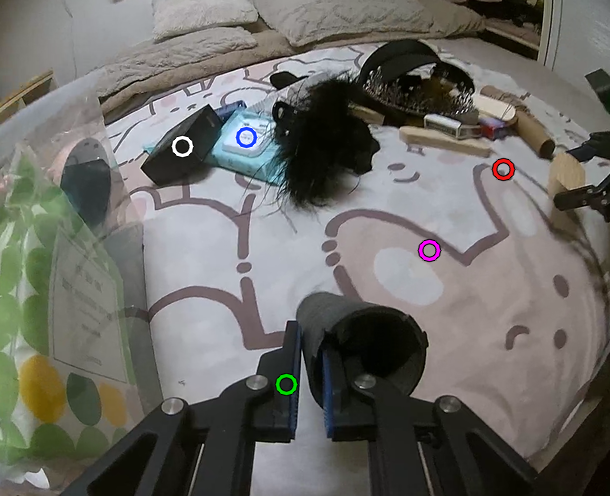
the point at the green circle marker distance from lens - 3 inches
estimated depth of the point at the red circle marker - 11 inches
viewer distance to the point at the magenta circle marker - 9 inches
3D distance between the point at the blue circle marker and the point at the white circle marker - 3 inches
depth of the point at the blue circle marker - 13 inches
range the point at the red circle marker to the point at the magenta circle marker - 8 inches
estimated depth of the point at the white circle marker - 12 inches
